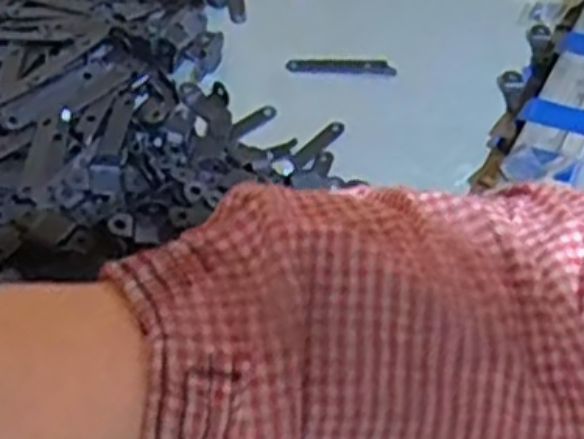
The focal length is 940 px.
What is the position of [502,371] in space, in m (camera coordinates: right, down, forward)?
(0.061, 0.044, 0.268)

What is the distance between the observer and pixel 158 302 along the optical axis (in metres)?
0.258

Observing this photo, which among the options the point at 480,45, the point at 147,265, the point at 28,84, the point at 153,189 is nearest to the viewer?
the point at 147,265

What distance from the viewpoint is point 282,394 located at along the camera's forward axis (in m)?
0.251

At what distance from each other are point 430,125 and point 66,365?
239mm

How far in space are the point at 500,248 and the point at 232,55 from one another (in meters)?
0.223

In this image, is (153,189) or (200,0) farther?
(200,0)

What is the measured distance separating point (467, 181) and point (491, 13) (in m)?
0.134

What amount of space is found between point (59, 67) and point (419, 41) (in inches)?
7.04

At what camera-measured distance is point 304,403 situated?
0.855 ft

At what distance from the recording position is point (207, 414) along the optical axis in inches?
9.91

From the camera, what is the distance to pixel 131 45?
456 millimetres

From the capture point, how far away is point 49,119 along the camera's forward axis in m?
0.412

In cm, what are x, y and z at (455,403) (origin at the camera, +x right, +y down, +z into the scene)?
(4.7, 5.3, 27.0)

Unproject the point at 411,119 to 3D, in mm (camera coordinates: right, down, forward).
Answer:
(56, -47, 435)

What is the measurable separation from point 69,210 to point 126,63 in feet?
0.322

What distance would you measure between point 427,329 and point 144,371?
7.9cm

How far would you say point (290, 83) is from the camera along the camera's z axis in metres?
0.456

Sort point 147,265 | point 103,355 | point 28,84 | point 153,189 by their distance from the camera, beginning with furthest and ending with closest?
point 28,84 → point 153,189 → point 147,265 → point 103,355

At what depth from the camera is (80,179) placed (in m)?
0.393

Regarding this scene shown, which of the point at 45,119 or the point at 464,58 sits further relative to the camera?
the point at 464,58

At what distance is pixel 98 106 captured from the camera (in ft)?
1.397

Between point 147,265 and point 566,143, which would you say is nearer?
point 147,265
